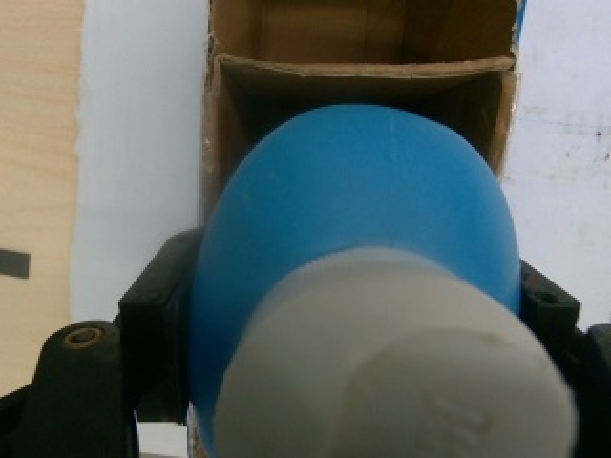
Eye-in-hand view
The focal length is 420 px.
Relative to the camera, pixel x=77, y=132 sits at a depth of 30 cm.
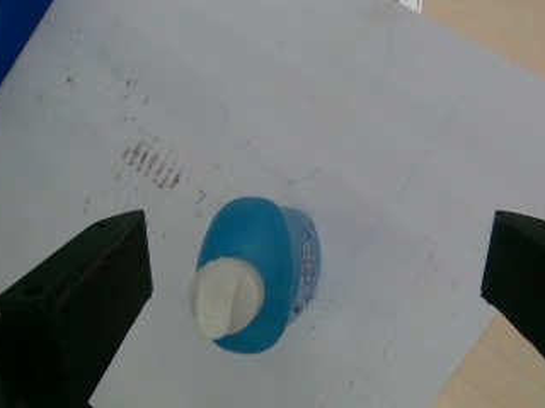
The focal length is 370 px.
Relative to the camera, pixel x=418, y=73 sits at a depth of 34 cm.
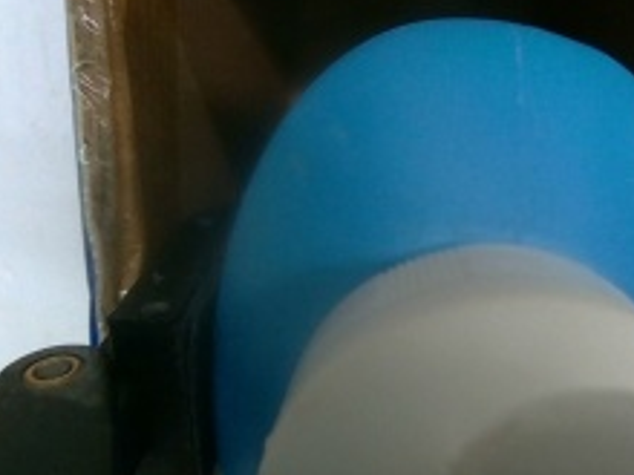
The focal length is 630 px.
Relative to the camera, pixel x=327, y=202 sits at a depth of 7 cm.
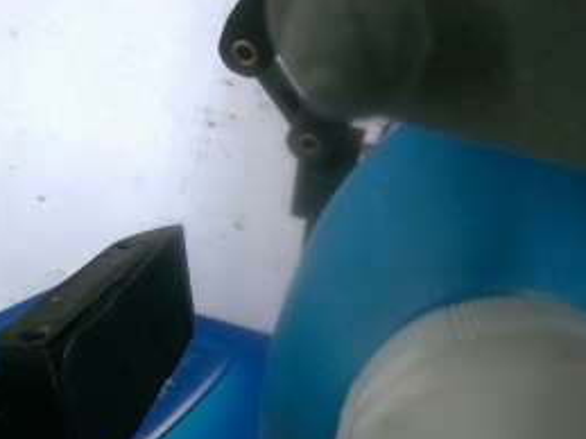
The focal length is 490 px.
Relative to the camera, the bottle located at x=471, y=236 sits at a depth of 7 cm.
